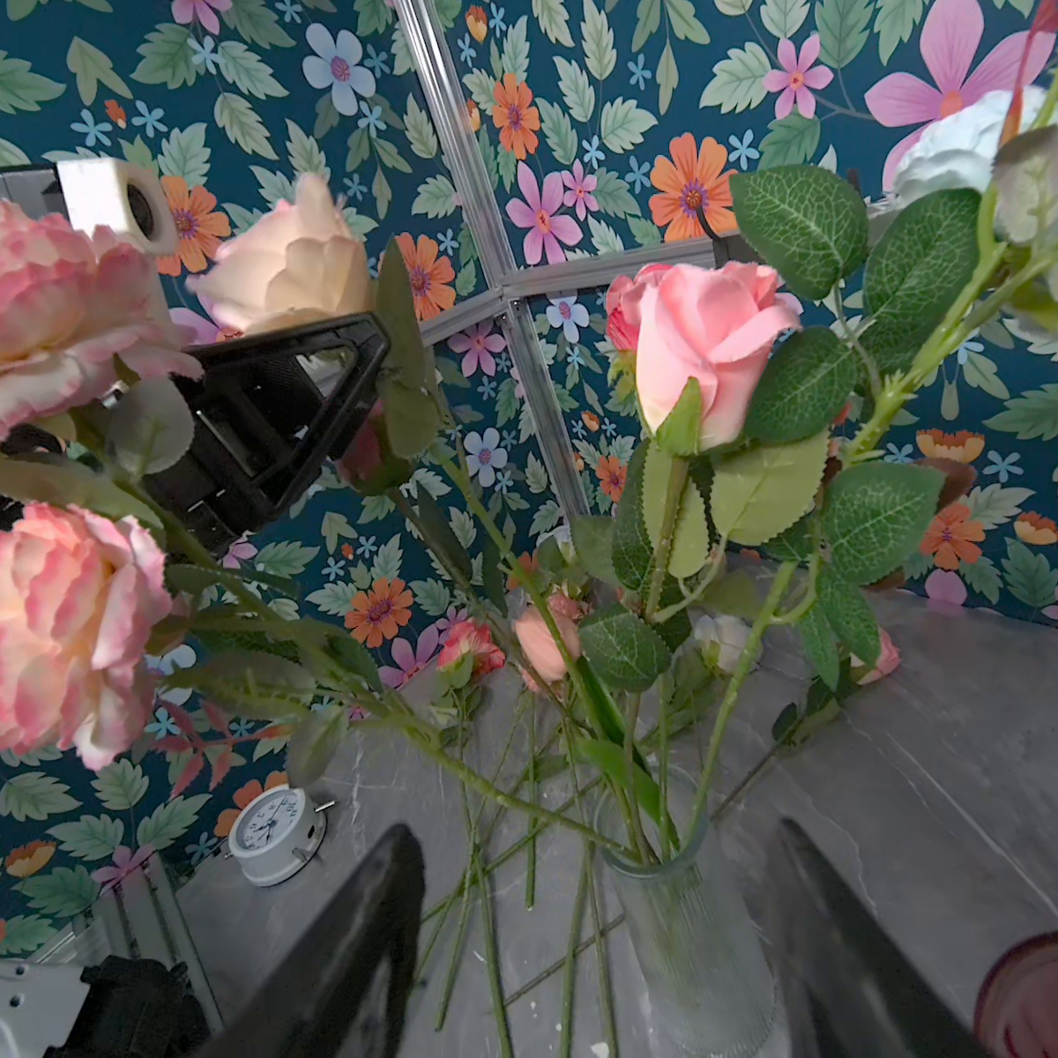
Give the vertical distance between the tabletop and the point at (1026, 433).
~198 mm.
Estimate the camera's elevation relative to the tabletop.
~504 mm.
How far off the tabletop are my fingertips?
~417 mm.
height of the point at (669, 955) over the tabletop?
~111 mm.
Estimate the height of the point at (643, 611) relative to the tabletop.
~353 mm.
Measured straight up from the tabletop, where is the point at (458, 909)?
~0 mm.
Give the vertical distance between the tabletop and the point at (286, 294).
~497 mm.
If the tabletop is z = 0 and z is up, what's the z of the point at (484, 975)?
~0 mm.
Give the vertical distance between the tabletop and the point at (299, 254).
~507 mm.
